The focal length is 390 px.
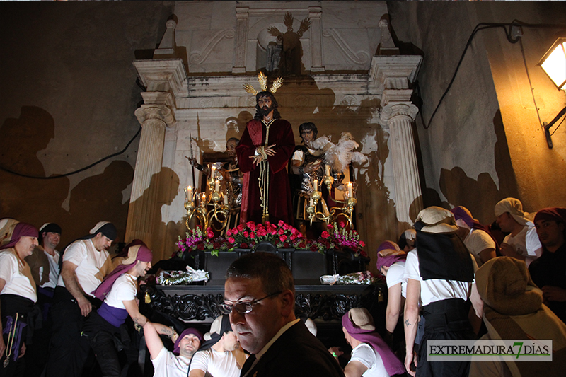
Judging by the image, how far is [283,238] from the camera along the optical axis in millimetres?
4707

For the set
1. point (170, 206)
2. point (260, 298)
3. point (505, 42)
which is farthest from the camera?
point (170, 206)

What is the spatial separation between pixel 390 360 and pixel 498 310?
1.02 m

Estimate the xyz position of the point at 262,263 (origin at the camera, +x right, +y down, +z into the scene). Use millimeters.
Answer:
(-92, 342, 1773)

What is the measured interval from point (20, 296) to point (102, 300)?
0.79m

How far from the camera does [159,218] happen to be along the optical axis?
7.25 metres

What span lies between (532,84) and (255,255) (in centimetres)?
542

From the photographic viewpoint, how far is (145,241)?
6.57 m

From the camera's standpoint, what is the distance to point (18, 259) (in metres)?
3.90

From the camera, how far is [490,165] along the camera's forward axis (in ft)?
18.1

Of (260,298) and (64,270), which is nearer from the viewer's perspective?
(260,298)

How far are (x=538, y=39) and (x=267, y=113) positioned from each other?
13.5 feet

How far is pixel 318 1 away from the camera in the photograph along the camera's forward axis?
30.5ft

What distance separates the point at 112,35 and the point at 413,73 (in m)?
7.29

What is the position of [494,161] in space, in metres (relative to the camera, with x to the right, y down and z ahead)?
(2.94, -0.37, 5.43)

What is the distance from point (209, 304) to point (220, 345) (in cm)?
85

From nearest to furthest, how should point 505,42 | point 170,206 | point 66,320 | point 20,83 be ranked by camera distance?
point 66,320 → point 505,42 → point 170,206 → point 20,83

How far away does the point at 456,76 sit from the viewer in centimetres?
678

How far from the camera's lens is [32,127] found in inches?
337

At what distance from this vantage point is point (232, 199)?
642 centimetres

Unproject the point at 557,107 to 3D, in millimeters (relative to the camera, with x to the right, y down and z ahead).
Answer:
(3732, -1095, 5285)

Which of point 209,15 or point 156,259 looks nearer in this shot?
point 156,259

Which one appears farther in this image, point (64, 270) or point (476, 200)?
point (476, 200)
